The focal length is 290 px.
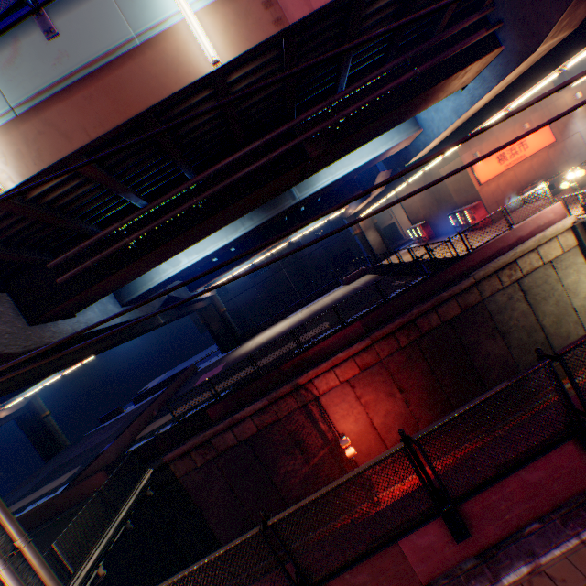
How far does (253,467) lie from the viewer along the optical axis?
1516cm

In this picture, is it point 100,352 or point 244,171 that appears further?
point 100,352

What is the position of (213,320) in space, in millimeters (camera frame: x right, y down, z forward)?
(-9731, 3319, 36000)

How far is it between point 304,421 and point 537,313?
43.6 feet

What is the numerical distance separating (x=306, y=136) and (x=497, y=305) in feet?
42.7

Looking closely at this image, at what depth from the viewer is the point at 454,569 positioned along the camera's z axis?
4.36 metres

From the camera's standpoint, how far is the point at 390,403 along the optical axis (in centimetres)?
1522

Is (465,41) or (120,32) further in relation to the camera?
(465,41)

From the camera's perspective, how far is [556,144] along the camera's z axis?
75.0ft

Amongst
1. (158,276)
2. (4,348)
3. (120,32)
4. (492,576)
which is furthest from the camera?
(158,276)

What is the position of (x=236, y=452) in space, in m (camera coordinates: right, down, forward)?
(-2.89, 8.21, 15.06)

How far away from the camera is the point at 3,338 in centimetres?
841

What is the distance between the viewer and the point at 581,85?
22.7 metres

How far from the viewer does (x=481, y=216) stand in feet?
76.0

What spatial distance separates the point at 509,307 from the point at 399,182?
11991 mm

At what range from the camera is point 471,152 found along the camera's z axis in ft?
74.3

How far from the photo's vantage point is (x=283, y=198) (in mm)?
14812

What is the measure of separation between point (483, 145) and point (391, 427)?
22.1m

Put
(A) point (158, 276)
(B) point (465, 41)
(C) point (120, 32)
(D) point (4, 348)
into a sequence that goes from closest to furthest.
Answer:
(C) point (120, 32) → (D) point (4, 348) → (B) point (465, 41) → (A) point (158, 276)

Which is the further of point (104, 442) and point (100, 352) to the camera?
point (104, 442)

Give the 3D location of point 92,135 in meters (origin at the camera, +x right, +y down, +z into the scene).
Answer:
(-4.04, -3.15, 5.89)

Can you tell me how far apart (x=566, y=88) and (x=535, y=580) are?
105ft

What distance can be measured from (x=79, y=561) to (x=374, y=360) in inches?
535
